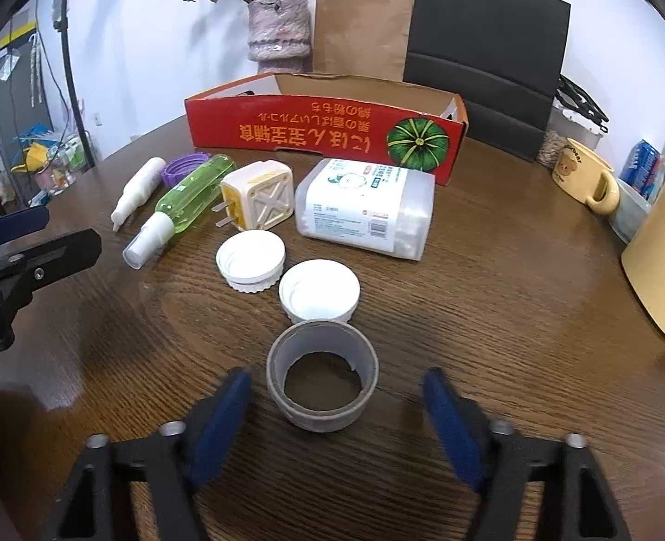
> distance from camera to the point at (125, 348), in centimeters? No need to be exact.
I'd estimate 13 cm.
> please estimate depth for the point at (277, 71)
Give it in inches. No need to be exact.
It's about 19 in away.
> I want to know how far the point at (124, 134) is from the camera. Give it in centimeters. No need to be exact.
96 cm.
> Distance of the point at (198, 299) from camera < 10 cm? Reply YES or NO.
NO
